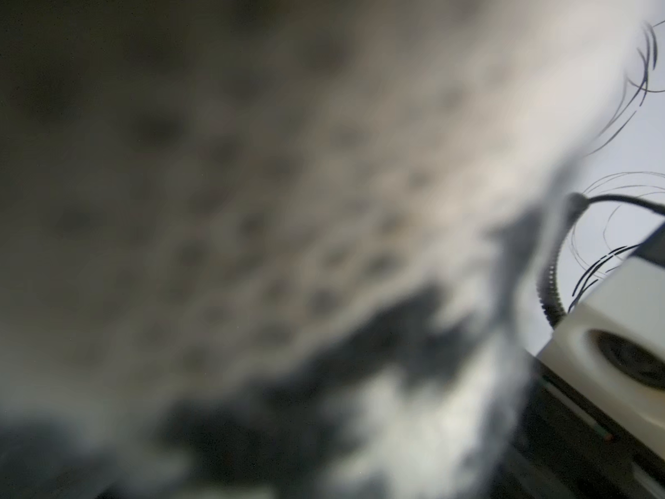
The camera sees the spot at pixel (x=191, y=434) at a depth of 2.9 in.
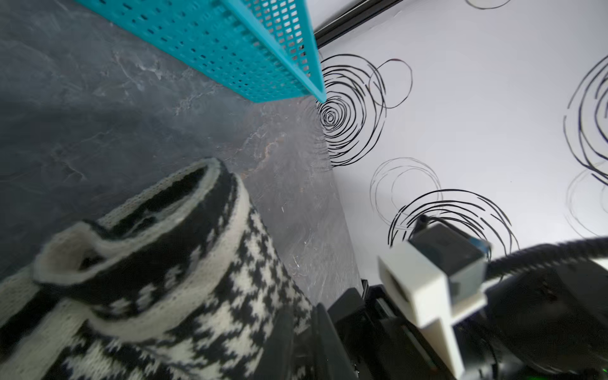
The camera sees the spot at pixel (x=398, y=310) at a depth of 5.5 in.
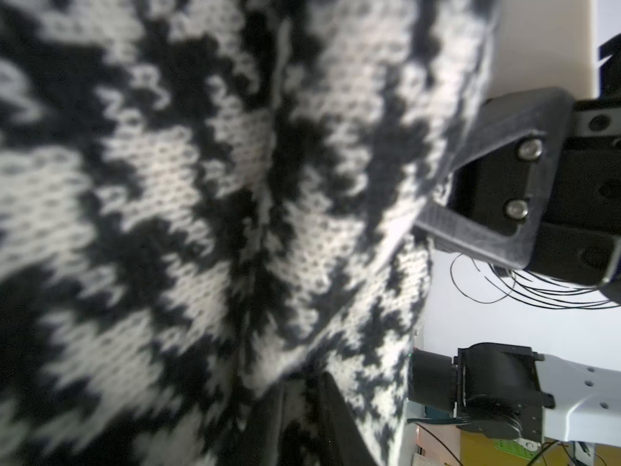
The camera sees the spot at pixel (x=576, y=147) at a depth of 4.4 in.
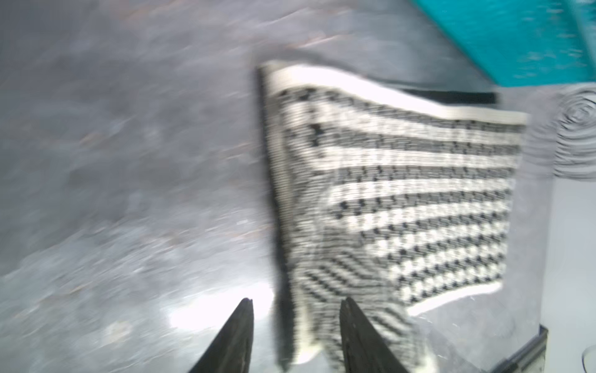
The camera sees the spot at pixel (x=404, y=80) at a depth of 9.0 in.
